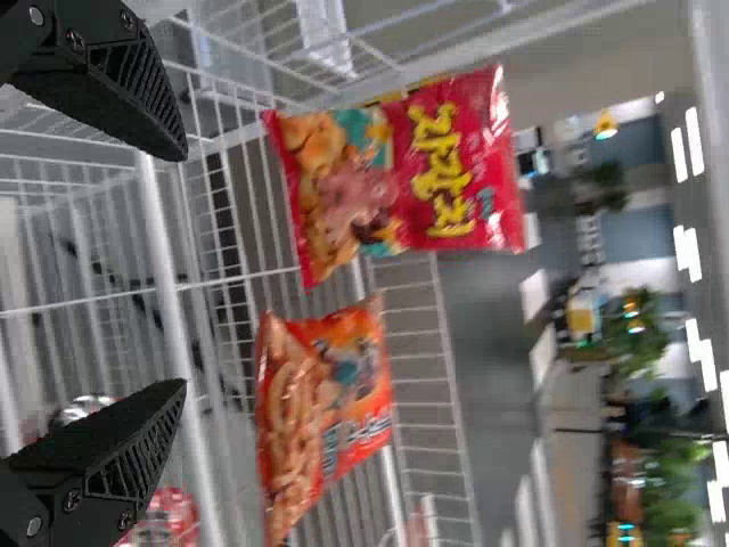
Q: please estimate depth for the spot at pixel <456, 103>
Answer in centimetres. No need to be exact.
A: About 41cm
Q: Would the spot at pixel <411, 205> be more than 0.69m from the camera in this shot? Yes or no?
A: No
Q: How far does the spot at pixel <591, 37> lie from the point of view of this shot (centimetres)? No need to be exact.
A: About 125cm
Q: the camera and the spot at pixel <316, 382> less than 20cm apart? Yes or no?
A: No
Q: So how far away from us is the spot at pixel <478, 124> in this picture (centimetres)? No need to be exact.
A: About 41cm
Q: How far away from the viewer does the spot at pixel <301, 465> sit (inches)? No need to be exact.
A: About 13in
